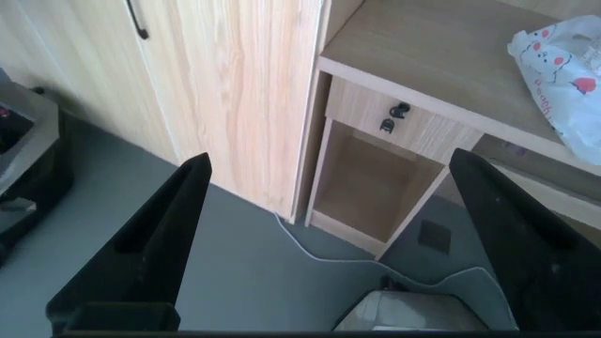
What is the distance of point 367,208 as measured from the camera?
3.431ft

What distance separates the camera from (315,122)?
0.728 m

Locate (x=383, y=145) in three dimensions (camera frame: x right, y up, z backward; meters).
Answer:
(0.322, 0.112, -1.183)

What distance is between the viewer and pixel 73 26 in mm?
807

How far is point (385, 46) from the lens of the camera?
0.608 meters

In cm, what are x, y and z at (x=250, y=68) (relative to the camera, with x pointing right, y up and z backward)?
(-10.3, 22.4, -65.3)

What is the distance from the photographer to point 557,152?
1.651 feet

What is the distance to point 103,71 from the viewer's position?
0.896 m

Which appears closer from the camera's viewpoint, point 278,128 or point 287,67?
point 287,67

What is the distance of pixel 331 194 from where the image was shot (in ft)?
3.482

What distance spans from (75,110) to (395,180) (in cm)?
121.7

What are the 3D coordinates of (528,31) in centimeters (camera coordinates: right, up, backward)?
(52.5, 32.8, -70.7)

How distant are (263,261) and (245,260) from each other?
0.059m

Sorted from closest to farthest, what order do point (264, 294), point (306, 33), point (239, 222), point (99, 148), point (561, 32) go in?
point (306, 33) < point (561, 32) < point (264, 294) < point (239, 222) < point (99, 148)

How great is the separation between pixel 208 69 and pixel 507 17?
2.368 ft

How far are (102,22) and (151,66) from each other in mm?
142

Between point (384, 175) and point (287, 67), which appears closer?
point (287, 67)

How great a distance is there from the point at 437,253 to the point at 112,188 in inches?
46.89

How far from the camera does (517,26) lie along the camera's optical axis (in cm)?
71.4

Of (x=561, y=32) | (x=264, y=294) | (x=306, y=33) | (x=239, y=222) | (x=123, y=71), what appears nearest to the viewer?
(x=306, y=33)

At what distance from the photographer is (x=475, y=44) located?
2.131 ft

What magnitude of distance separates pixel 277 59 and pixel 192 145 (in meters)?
0.476

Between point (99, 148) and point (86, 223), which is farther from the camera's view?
point (99, 148)
